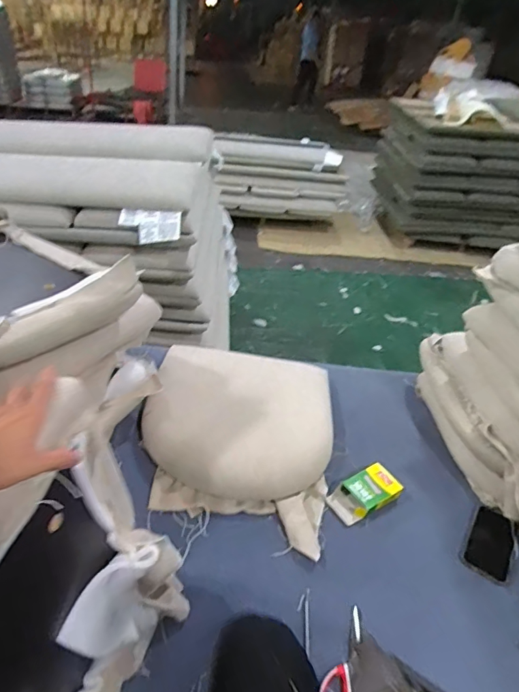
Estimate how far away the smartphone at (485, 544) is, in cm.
89.8
